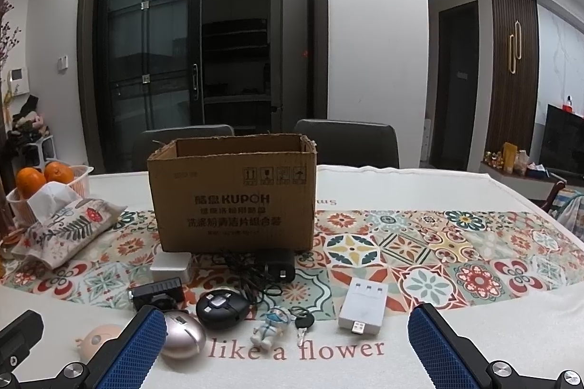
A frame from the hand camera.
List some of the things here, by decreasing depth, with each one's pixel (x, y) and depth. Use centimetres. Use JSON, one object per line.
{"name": "orange fruit", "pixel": [55, 171], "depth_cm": 51.8}
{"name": "brown cardboard box", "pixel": [251, 193], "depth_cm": 38.8}
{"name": "white small box", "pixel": [165, 265], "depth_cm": 36.9}
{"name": "black power adapter", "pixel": [278, 264], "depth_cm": 36.4}
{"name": "astronaut keychain", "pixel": [304, 320], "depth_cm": 30.8}
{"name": "white power adapter", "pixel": [362, 311], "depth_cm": 30.4}
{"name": "black computer mouse", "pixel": [221, 309], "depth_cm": 29.6}
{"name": "astronaut keychain", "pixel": [264, 336], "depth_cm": 27.9}
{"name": "pink computer mouse", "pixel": [88, 346], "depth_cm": 22.6}

